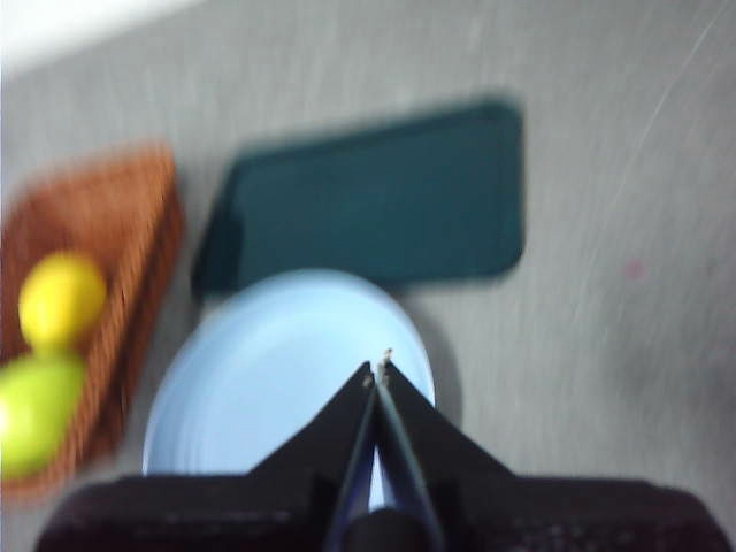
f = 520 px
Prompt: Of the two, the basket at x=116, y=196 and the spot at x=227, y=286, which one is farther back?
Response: basket at x=116, y=196

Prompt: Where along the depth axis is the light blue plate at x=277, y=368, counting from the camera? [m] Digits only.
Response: 0.360

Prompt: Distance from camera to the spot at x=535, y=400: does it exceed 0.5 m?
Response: no

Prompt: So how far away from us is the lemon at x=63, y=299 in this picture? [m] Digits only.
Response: 0.385

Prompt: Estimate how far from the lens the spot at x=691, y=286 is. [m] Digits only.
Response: 0.286

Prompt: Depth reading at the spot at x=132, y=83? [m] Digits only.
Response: 0.636

